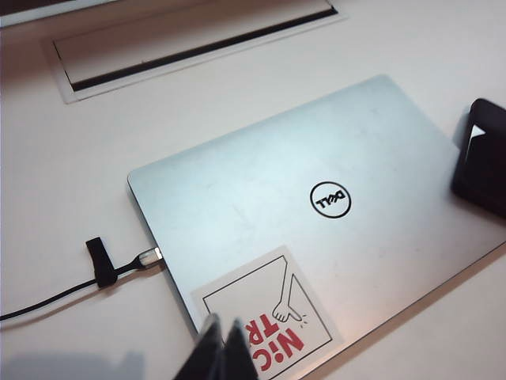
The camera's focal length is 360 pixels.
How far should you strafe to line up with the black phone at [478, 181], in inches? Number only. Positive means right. +8.7
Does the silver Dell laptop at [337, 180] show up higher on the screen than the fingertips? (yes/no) yes
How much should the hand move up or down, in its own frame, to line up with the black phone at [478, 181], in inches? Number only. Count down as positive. +3.3
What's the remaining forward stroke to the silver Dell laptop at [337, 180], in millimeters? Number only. 252
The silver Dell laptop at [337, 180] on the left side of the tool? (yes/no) no
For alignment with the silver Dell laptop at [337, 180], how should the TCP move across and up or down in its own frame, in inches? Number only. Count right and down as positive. [+3.3, +3.3]
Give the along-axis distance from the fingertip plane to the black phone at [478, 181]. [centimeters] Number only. 25.2
